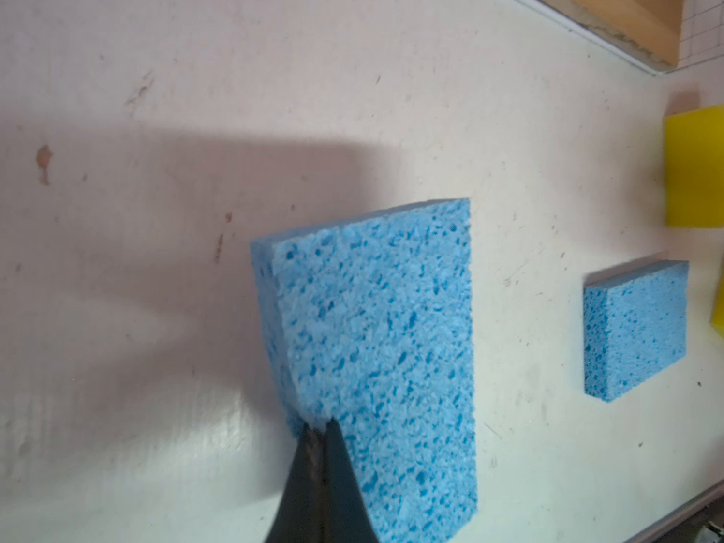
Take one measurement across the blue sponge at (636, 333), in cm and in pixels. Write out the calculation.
True size ≈ 7.9 cm
Edges: (636, 270), (636, 385)
Size in the image = 385 − 270 = 115 px
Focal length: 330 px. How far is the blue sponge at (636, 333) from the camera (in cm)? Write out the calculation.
Depth = focal length × true size / size in the image = 330 × 7.9 / 115 = 22.7 cm
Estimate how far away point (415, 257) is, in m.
0.102
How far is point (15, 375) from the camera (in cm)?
9.8
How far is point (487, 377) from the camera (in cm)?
18.8
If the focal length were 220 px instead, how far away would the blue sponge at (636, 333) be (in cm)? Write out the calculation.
Depth = focal length × true size / size in the image = 220 × 7.9 / 115 = 15.1 cm
